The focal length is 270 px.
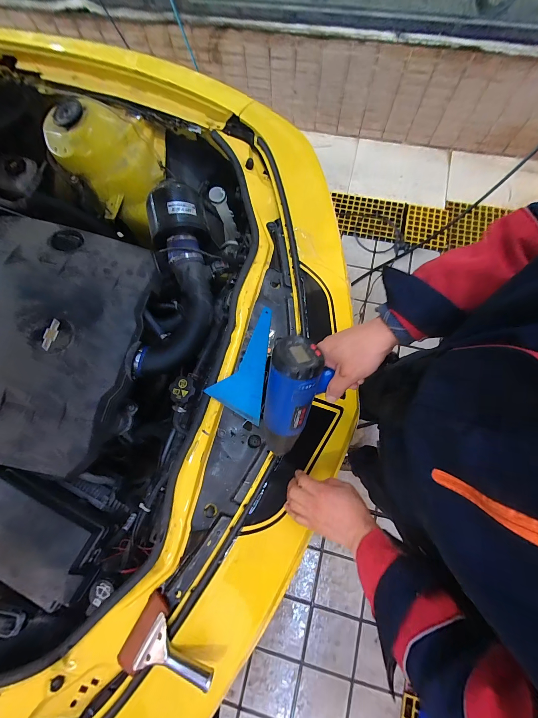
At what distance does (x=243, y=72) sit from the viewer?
1792 millimetres

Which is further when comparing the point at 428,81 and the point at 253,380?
the point at 428,81

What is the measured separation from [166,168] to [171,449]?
88.7 centimetres

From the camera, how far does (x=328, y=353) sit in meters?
0.39

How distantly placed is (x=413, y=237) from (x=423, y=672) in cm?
184.1

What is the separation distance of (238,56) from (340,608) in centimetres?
310.7

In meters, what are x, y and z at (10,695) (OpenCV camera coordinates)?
(-0.447, 0.581, 0.469)

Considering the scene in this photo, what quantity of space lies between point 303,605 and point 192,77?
6.769 feet

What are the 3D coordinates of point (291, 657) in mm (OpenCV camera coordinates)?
(98, 1286, 1173)

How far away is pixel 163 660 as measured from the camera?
47.3cm

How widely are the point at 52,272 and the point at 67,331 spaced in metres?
0.16

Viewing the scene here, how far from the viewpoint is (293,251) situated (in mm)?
709

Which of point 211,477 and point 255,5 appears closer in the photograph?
point 211,477

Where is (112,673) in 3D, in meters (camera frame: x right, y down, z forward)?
(-0.290, 0.581, 0.502)

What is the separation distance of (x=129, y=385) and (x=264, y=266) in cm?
45.4

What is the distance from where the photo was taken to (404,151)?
1801 mm

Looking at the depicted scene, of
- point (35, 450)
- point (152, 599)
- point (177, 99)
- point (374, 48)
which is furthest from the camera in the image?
point (374, 48)

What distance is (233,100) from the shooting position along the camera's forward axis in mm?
888

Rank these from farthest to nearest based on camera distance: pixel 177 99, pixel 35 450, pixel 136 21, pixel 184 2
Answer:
pixel 136 21 > pixel 184 2 > pixel 177 99 > pixel 35 450

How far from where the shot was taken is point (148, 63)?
0.83m

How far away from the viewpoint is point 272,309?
0.67 meters

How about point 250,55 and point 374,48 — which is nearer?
point 374,48

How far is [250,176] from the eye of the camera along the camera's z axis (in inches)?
30.68
